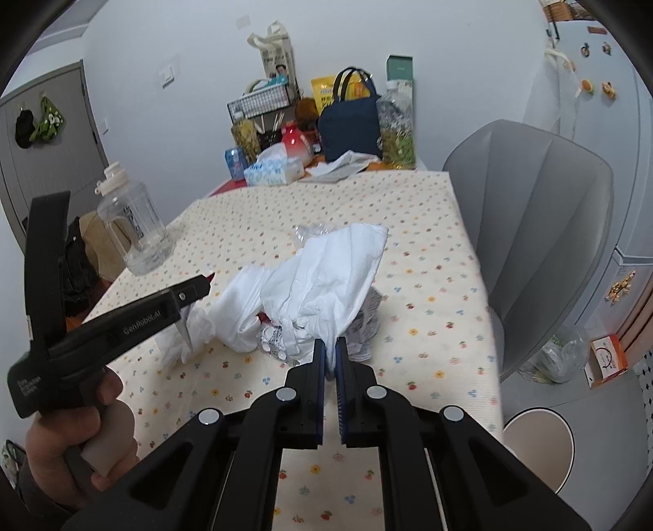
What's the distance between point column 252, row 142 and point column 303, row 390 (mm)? Approximately 888 millimetres.
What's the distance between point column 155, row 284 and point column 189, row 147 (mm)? Approximately 991 millimetres.
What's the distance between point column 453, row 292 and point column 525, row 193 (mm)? Approximately 409 millimetres.
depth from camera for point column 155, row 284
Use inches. Approximately 14.7 inches.
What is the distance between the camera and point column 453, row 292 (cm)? Approximately 24.9 centimetres.
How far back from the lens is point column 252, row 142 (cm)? Approximately 75.9 centimetres.
